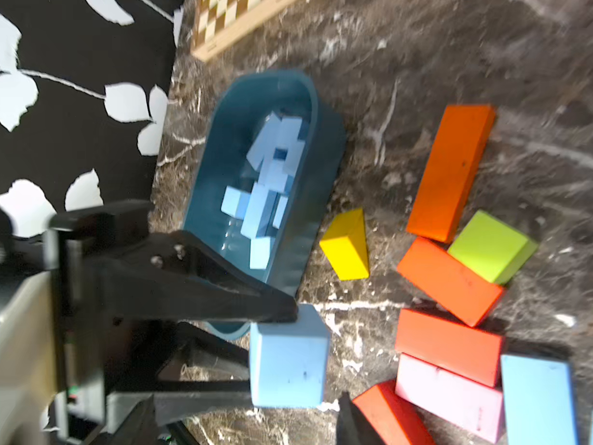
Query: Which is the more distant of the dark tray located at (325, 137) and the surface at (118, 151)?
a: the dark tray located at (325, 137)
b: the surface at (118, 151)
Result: b
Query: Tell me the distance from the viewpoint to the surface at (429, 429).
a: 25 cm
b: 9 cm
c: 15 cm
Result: a
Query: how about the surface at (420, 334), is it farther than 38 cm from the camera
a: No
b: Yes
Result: a
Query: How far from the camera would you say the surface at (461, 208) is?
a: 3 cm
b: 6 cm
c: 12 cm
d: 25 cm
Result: d
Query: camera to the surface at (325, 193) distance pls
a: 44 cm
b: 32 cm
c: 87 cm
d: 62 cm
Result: b
